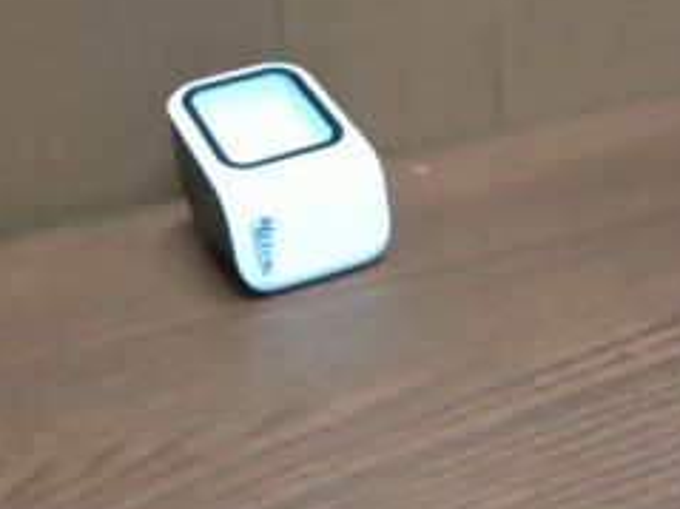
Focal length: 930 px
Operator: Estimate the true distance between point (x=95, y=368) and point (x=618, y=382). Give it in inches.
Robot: ~9.4 in
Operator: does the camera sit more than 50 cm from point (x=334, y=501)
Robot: No
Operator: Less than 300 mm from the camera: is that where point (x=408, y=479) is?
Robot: No
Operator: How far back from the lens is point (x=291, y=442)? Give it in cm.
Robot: 38.4 cm.
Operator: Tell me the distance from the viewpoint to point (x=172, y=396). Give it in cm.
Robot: About 41.8 cm.
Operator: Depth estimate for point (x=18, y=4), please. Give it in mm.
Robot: I'd estimate 551 mm.
